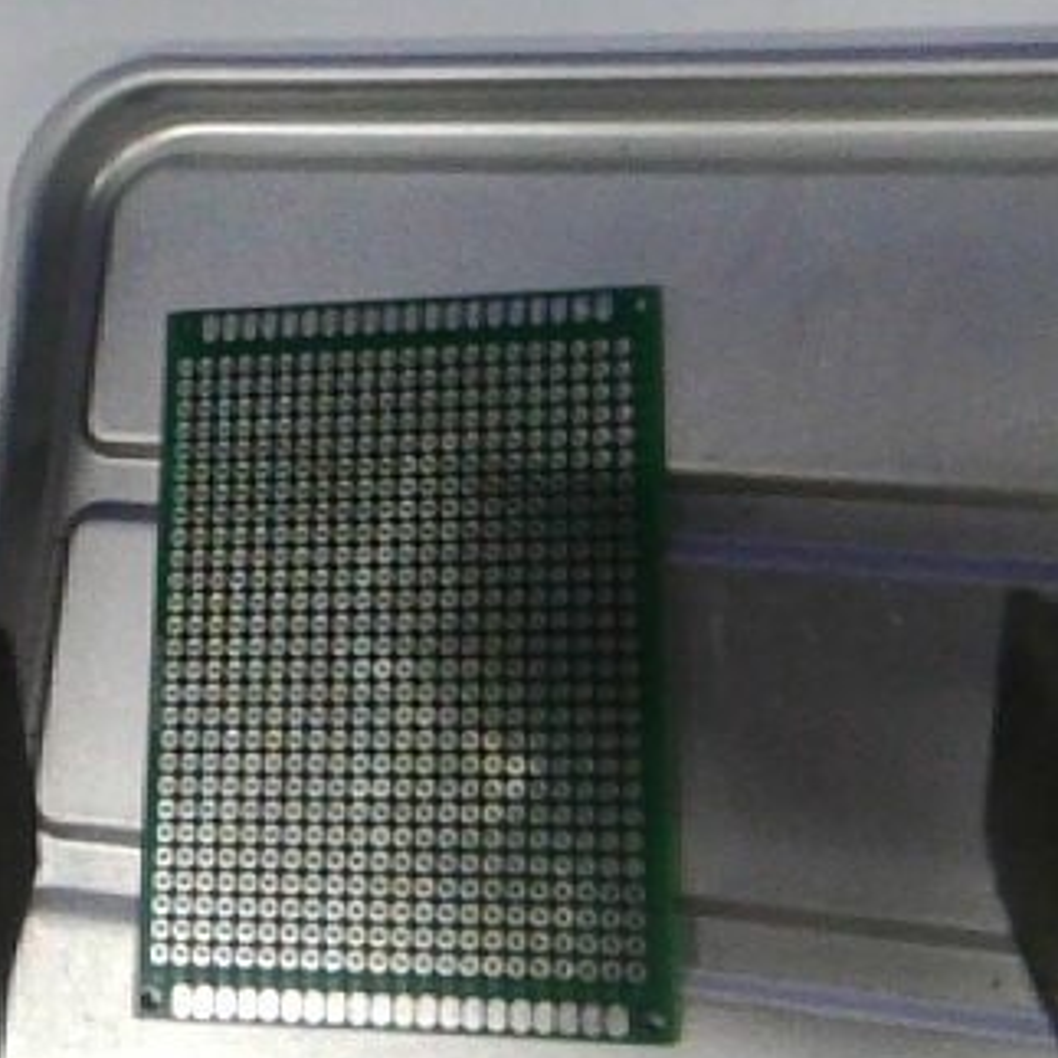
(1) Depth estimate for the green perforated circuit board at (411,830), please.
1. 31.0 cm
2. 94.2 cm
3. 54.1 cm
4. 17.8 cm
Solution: 4
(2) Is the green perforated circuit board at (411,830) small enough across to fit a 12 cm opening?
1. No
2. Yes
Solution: 2
